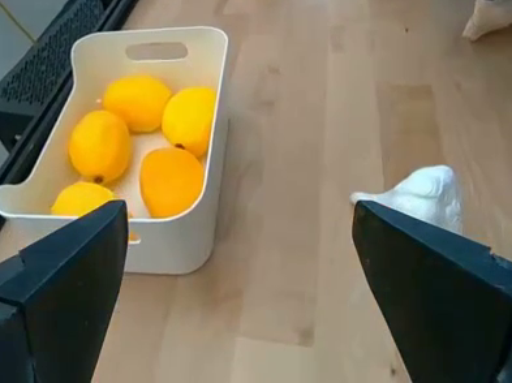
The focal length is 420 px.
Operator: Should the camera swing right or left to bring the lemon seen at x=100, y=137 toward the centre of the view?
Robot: left
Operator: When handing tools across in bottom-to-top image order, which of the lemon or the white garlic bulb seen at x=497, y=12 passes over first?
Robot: the lemon
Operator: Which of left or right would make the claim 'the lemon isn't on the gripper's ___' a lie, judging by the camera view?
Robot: left
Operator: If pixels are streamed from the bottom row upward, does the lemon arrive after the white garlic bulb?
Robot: no
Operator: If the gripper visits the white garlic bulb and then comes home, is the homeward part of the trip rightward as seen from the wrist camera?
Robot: no
